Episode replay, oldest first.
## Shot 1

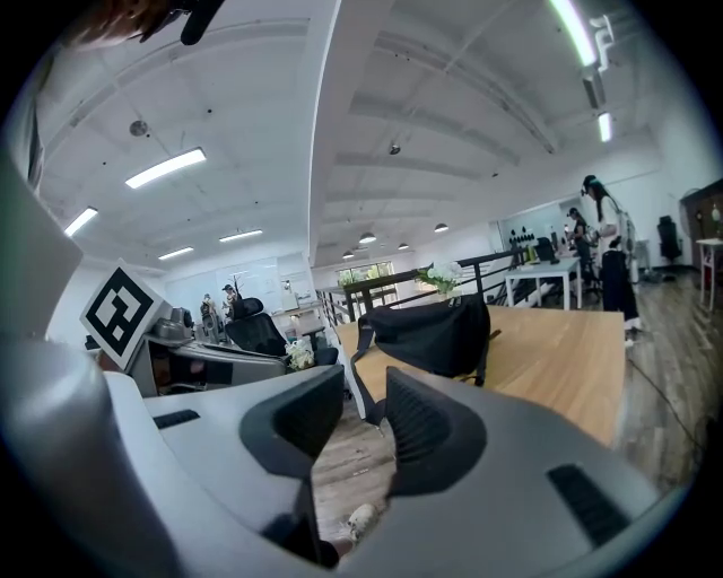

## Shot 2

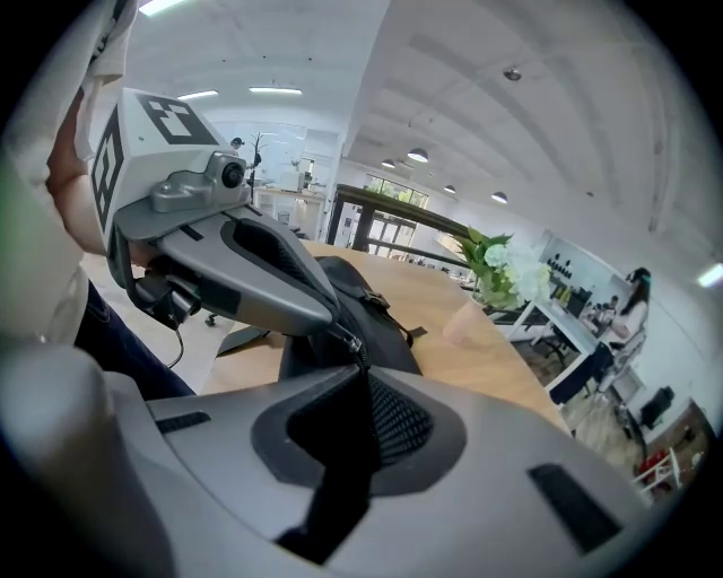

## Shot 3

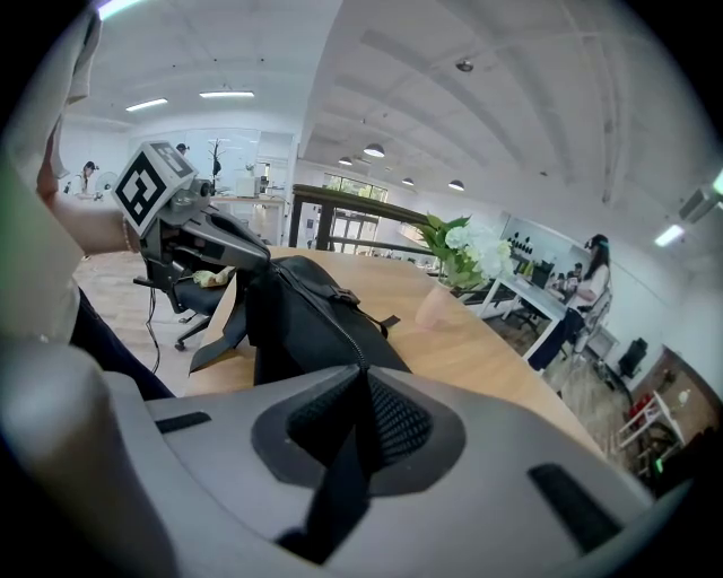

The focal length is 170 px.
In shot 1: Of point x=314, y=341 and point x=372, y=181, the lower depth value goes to point x=314, y=341.
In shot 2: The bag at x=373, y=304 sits 0.23 m from the camera.
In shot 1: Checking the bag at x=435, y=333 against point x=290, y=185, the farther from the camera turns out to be point x=290, y=185.
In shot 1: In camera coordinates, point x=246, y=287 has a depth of 4.46 m.
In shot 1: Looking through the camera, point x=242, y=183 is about 2.88 m away.
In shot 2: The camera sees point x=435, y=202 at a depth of 5.53 m.
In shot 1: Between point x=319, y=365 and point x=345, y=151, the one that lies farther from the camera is point x=345, y=151.
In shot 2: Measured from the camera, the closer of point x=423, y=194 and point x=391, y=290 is point x=391, y=290.
